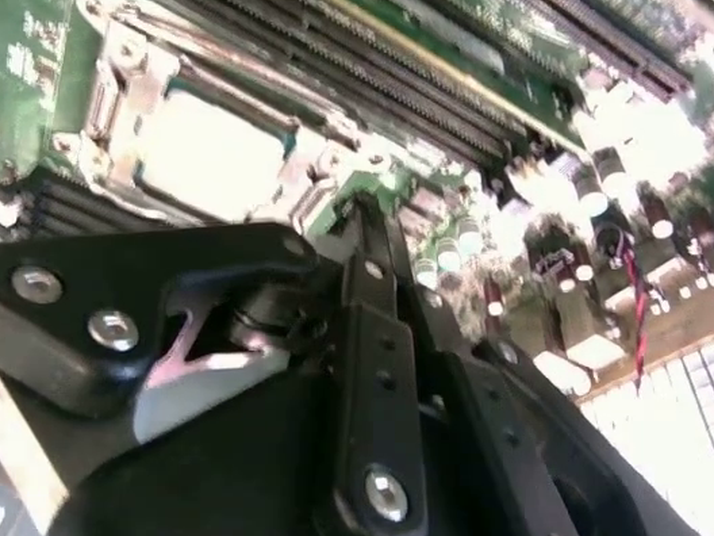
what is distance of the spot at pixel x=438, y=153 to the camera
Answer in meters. 0.176 meters or so.
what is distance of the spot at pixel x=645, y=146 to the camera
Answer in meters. The camera is 0.169 meters from the spot at pixel x=645, y=146.
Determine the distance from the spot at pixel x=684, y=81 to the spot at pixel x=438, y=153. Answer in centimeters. Looks like 6.9 centimeters.
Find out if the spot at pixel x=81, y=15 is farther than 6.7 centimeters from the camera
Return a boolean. True
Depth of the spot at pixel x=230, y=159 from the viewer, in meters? 0.174 meters from the camera.
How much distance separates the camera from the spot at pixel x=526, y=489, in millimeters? Close to 76 millimeters.
